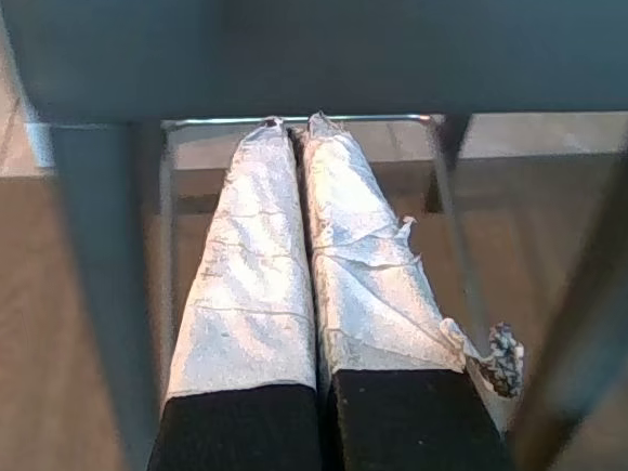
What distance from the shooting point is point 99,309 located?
0.417m

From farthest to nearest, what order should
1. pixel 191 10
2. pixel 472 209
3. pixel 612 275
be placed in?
pixel 472 209
pixel 612 275
pixel 191 10

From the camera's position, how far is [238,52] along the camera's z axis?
28.4cm

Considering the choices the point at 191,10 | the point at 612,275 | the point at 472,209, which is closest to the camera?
the point at 191,10

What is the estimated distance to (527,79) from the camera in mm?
314

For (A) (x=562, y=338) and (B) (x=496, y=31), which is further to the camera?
(A) (x=562, y=338)

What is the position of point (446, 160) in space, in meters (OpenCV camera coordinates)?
(0.168, -0.098, 0.931)

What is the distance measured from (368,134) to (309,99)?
2.672 ft

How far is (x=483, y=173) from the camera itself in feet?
3.508

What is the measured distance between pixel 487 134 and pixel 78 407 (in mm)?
726

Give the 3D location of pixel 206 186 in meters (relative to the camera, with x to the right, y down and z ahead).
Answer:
(-0.157, -0.070, 1.002)

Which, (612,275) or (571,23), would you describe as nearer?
(571,23)

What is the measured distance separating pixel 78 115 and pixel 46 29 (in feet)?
0.150

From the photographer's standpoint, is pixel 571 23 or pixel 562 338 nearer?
pixel 571 23

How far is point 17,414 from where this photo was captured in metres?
0.763

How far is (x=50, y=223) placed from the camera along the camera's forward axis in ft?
3.087

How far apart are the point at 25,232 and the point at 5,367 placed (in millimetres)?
205

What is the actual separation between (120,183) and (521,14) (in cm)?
19.6

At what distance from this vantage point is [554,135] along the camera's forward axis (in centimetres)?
113.5

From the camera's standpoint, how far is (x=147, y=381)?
50.0cm

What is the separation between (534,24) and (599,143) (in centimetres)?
91.1

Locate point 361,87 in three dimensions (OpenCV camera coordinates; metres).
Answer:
(0.020, -0.065, 0.307)

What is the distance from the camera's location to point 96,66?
281 mm
